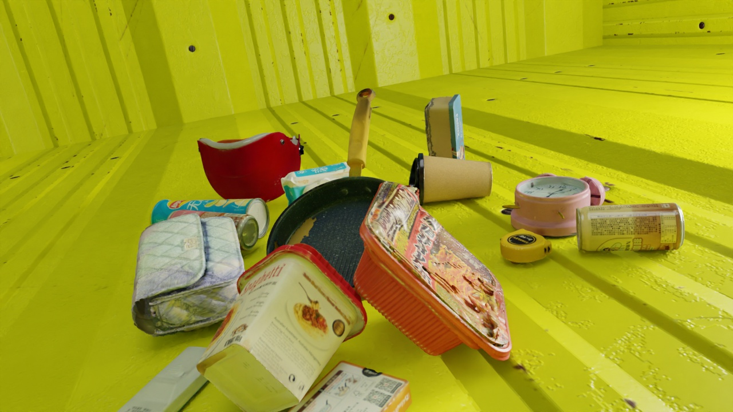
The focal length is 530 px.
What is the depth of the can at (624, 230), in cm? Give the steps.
Edge pixels: (576, 229), (684, 226)
Actual size parallel to the image plane ≈ 13.4 cm
Apparent size = √((684 − 576)² + (229 − 226)²) = 108 px
Depth = focal length × actual size / apparent size = 530 × 13.4 / 108 = 65.8 cm
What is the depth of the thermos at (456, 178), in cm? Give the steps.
Edge pixels: (409, 177), (491, 187)
Actual size parallel to the image plane ≈ 14.6 cm
Apparent size = √((491 − 409)² + (187 − 177)²) = 83 px
Depth = focal length × actual size / apparent size = 530 × 14.6 / 83 = 93.2 cm
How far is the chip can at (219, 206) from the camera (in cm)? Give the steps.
Edge pixels: (155, 204), (269, 220)
Actual size parallel to the image plane ≈ 20.5 cm
Apparent size = √((269 − 155)² + (220 − 204)²) = 115 px
Depth = focal length × actual size / apparent size = 530 × 20.5 / 115 = 94.5 cm
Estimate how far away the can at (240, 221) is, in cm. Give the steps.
Edge pixels: (173, 211), (253, 246)
Actual size parallel to the image plane ≈ 14.2 cm
Apparent size = √((253 − 173)² + (246 − 211)²) = 87 px
Depth = focal length × actual size / apparent size = 530 × 14.2 / 87 = 86.5 cm
